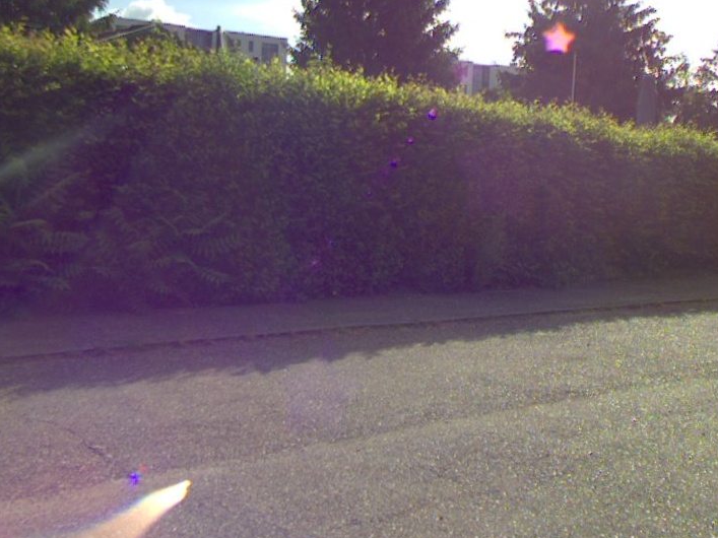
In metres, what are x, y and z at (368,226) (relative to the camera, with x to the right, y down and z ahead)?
(0.10, -0.45, 11.01)

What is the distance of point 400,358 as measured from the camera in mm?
7638

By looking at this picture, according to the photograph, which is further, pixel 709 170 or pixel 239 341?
pixel 709 170

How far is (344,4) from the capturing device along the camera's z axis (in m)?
40.0

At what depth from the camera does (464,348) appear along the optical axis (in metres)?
8.25

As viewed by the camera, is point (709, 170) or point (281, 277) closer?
point (281, 277)

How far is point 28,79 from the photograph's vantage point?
8.47 meters

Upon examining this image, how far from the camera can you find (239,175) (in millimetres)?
9787

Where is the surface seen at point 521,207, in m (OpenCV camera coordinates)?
(2.05, -0.75, 12.73)

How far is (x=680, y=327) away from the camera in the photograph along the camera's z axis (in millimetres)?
10286

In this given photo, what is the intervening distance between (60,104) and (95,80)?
1.37 ft

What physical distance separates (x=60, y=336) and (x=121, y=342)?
1.56ft

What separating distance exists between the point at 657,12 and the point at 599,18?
7.96 feet

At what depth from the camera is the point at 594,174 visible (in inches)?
545

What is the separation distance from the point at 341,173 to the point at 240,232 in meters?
1.56

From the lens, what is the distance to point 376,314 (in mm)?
9426

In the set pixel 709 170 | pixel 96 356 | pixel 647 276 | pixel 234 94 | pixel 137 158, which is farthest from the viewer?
pixel 709 170

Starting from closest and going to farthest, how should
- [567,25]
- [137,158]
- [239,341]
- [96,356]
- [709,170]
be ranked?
[96,356] → [239,341] → [137,158] → [709,170] → [567,25]

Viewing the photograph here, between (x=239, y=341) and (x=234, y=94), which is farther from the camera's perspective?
(x=234, y=94)

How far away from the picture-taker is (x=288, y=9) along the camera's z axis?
4105 cm

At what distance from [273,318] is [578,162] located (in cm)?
620

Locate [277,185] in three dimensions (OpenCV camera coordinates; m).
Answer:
(-0.81, -0.80, 10.00)

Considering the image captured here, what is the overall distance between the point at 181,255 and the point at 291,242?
5.52 ft
